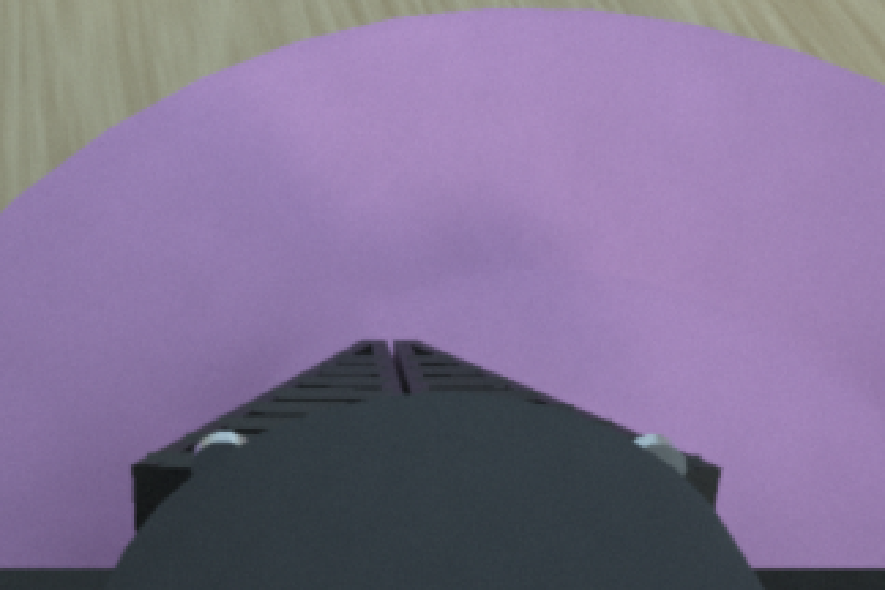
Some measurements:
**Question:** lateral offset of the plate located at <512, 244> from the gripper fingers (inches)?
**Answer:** right 0.8 inches

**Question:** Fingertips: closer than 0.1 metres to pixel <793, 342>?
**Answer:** yes

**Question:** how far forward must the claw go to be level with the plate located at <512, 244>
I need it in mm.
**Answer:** approx. 20 millimetres

